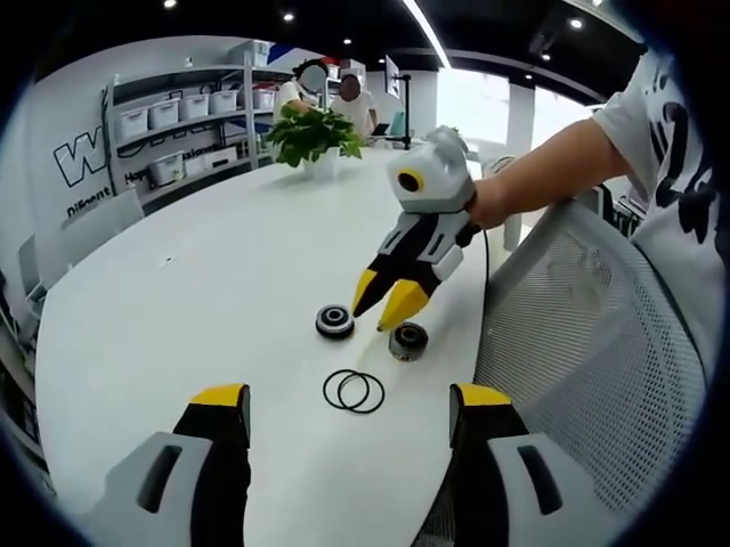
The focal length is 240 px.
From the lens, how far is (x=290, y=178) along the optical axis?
907mm

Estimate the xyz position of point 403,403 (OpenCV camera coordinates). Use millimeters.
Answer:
(39, 118, 201)

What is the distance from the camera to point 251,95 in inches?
67.45

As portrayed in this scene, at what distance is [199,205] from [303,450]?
880 mm

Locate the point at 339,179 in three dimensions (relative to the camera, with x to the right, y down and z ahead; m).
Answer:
(-0.081, -0.368, 0.853)

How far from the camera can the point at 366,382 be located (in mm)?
220

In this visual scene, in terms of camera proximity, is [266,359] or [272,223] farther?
[272,223]

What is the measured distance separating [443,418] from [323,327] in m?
0.156

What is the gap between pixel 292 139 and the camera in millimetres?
735

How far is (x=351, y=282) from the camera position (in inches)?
13.76

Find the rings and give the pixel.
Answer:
(353, 392)

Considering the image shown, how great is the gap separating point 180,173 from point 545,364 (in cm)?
256.1

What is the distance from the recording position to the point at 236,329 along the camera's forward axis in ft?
0.888

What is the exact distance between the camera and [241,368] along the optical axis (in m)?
0.226

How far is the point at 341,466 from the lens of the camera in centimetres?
15.3

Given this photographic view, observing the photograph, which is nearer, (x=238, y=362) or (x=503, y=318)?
(x=238, y=362)

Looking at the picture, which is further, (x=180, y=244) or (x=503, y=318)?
(x=180, y=244)

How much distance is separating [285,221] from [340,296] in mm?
303
